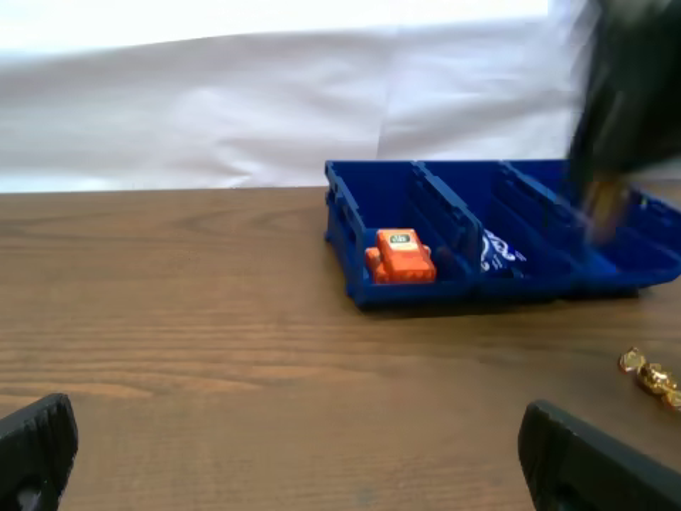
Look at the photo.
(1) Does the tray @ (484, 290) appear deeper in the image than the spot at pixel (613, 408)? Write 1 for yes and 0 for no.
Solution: 1
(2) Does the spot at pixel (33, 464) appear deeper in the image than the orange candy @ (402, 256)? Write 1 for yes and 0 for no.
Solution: 0
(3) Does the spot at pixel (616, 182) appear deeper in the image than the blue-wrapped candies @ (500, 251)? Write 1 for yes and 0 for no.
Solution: 0
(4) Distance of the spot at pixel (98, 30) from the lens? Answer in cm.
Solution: Looks like 47.9 cm.
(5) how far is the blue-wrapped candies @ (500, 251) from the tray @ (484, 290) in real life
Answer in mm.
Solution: Close to 70 mm.
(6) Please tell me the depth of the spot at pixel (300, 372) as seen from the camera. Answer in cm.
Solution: Estimated at 33.4 cm.
